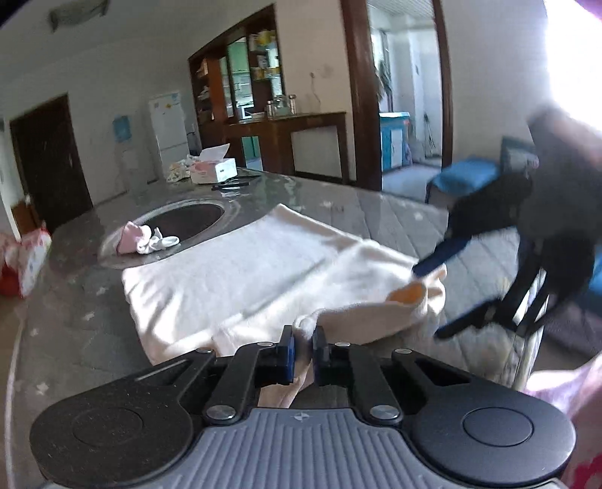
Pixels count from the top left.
**distance from camera to pixel (420, 185)? No need to be exact.**
Approximately 2.6 meters.

**What is the distance between the camera and pixel (224, 106)? No need to be exact.**
Approximately 3.6 meters.

**How far off is pixel (224, 106) from pixel (420, 347)? No need to be exact.**
Approximately 4.4 meters.

**camera to pixel (274, 90) distance pls
No need to be exact.**
Approximately 2.8 meters.

**how far away is pixel (124, 251) from pixel (274, 90)
No need to be exact.**
Approximately 3.2 meters.

**Estimate the distance between the camera and pixel (121, 81). No need to be exact.**
Approximately 2.8 meters.

